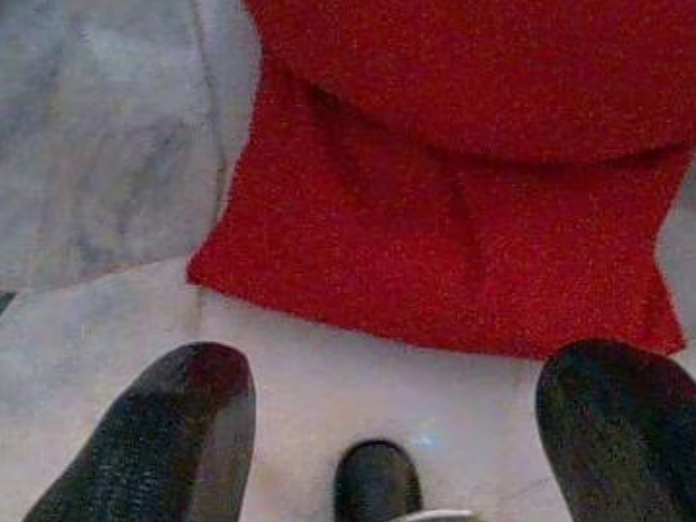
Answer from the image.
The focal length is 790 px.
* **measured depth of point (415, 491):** 59 centimeters.
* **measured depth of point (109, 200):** 65 centimeters.
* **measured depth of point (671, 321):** 62 centimeters.
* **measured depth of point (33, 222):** 64 centimeters.
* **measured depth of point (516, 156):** 51 centimeters.
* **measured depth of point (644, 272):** 58 centimeters.
